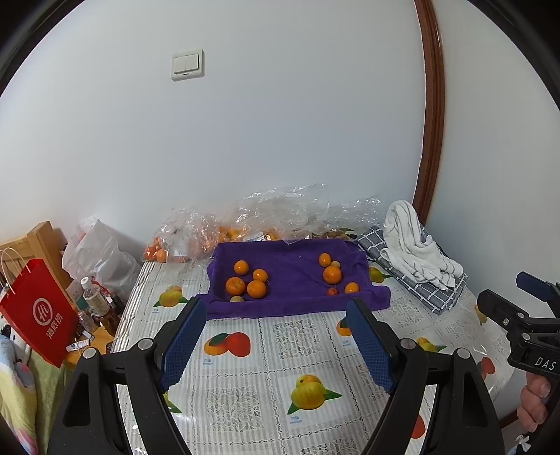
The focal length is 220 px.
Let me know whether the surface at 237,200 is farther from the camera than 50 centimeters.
Yes
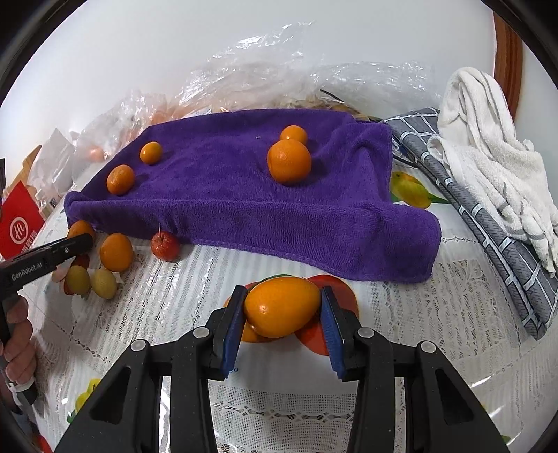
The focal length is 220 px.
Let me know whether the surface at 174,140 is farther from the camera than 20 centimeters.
Yes
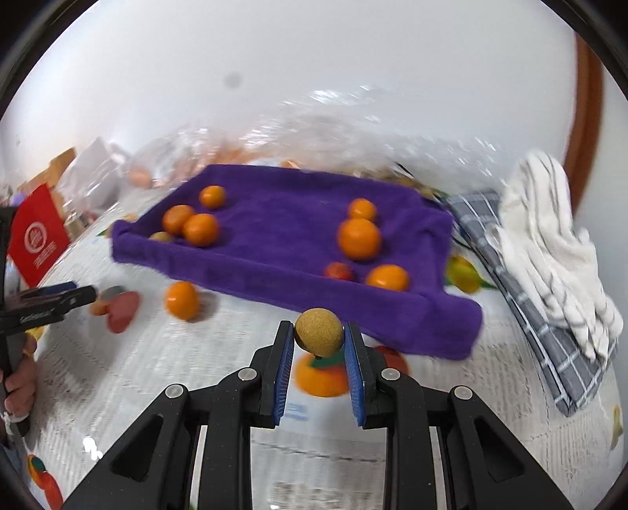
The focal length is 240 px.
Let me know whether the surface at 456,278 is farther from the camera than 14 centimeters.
Yes
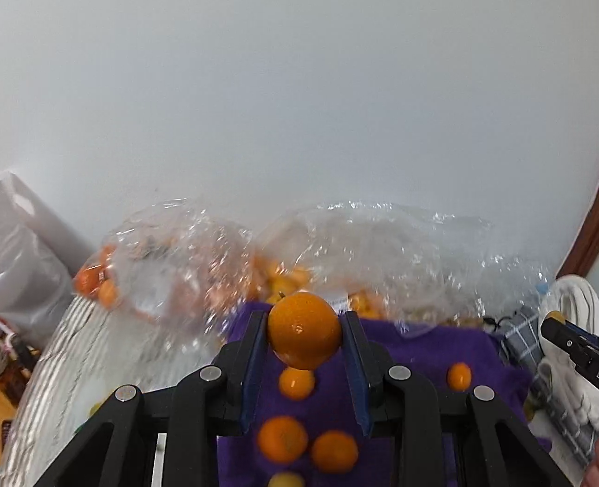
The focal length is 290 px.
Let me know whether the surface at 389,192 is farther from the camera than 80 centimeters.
No
